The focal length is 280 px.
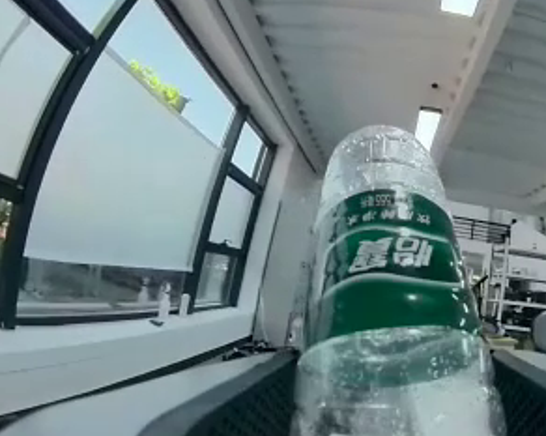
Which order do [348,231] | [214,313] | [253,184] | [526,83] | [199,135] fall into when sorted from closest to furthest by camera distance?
[348,231] → [526,83] → [199,135] → [214,313] → [253,184]

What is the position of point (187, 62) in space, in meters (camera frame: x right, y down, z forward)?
(-0.777, -1.258, 2.323)

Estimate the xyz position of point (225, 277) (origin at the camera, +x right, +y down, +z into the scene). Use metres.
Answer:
(-0.593, 0.717, 3.587)

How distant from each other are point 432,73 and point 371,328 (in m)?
2.638

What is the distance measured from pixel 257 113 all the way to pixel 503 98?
8.542ft

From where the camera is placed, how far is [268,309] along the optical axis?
347.6 cm

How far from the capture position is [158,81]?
2.113 m

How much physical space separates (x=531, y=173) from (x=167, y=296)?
4.560 m

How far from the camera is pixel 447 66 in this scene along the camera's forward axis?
5.984 feet

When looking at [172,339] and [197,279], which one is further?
[197,279]

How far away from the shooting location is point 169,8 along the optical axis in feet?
6.207

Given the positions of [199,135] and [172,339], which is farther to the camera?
[199,135]

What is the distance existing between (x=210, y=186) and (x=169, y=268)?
872 millimetres

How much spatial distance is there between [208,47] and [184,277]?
2.048 m

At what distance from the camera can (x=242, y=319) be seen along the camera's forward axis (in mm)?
3343

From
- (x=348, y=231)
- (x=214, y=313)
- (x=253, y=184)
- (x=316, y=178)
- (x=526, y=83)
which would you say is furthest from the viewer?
(x=316, y=178)

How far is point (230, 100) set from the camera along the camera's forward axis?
116.17 inches

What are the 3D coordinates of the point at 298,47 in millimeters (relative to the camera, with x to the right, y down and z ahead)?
(133, -1521, 2369)

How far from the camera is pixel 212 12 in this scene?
1.875m

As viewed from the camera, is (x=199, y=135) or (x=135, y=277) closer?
(x=135, y=277)

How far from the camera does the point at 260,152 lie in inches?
152.26

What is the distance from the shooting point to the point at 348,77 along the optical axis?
2.518m
